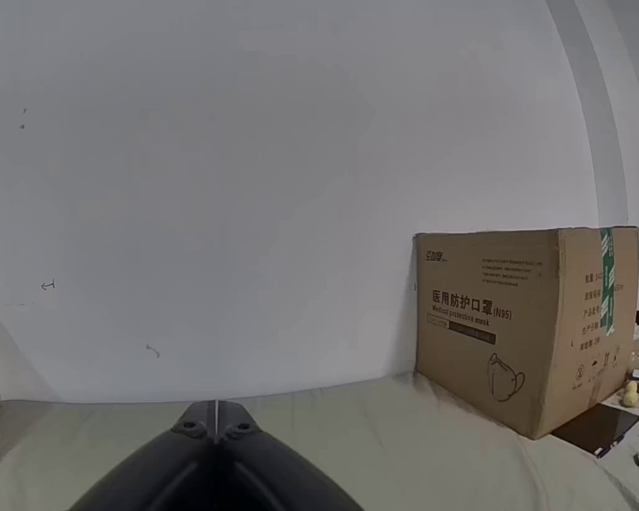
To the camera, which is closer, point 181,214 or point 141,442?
point 141,442

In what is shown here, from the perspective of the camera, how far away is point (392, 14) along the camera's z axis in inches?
49.23

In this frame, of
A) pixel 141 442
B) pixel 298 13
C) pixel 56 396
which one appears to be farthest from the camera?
pixel 298 13

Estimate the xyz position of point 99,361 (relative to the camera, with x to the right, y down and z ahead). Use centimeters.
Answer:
(-67.6, 34.7, 93.1)

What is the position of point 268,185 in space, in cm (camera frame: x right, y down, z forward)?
(-15.6, -22.2, 110.3)

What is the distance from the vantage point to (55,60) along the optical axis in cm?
84.1

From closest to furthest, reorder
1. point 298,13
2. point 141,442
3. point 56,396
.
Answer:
point 141,442, point 56,396, point 298,13

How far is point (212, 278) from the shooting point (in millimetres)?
1050

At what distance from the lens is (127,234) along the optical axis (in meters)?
0.959

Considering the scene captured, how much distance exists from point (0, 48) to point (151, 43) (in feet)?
1.961

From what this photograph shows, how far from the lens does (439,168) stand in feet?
4.305

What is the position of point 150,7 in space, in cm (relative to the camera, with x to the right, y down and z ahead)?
(-53.6, -89.7, 94.9)

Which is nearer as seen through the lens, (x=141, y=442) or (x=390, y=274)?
(x=141, y=442)

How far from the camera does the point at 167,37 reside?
976 mm

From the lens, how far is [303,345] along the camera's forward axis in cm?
115.4

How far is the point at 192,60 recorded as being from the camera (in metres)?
1.009

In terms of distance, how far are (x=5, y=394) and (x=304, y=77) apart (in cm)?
153.3

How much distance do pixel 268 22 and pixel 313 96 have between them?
1.085ft

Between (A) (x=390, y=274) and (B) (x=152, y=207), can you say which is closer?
(B) (x=152, y=207)

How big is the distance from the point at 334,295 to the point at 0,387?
121.1 centimetres

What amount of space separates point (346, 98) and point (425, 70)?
40.8 cm

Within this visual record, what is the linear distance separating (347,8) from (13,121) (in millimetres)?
1310

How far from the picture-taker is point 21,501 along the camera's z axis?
393mm
